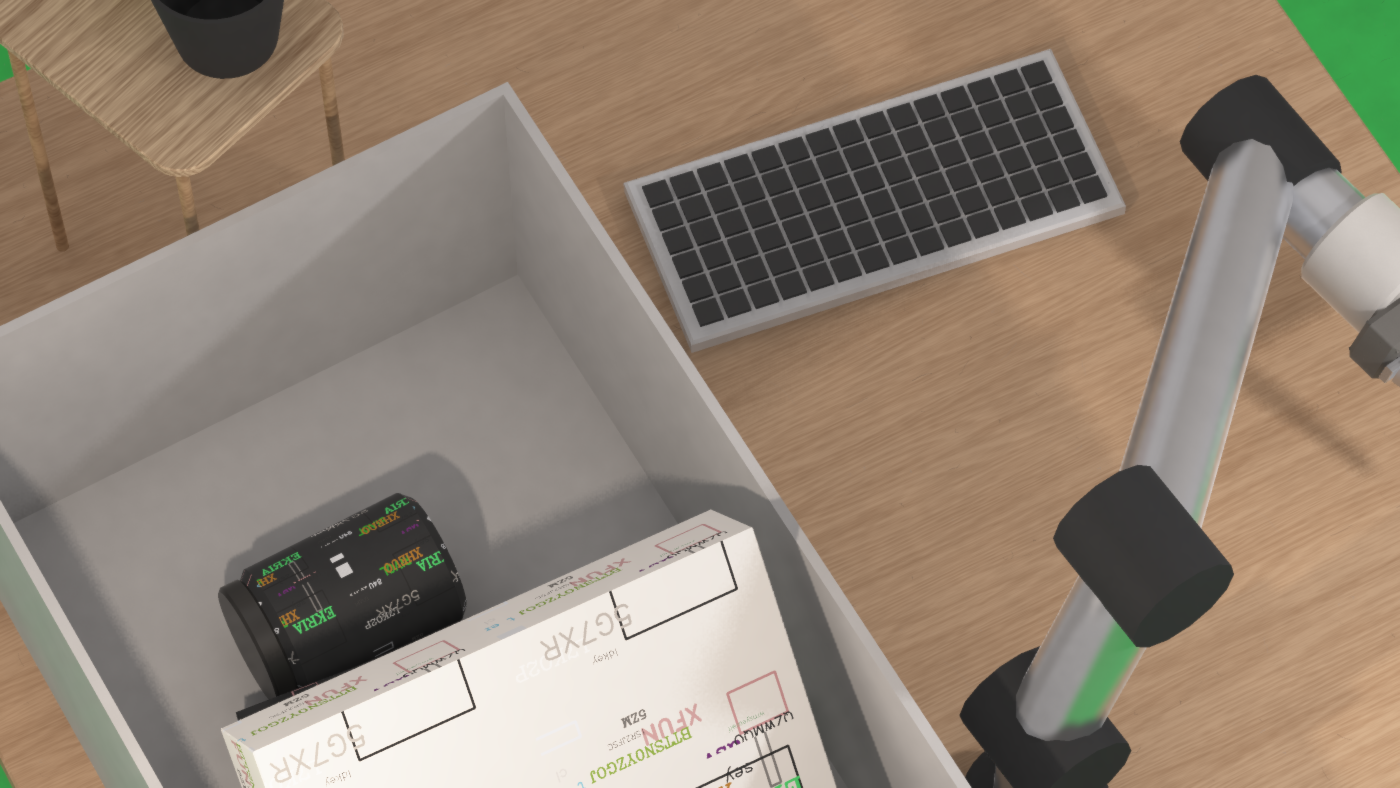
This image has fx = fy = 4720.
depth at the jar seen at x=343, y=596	286 centimetres
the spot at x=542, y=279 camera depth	301 centimetres
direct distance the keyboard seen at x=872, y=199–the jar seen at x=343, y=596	47 centimetres
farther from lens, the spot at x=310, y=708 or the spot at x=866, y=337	the spot at x=866, y=337
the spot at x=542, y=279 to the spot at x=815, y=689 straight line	34 centimetres
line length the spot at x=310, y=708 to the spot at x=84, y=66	45 centimetres
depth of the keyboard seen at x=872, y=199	307 centimetres
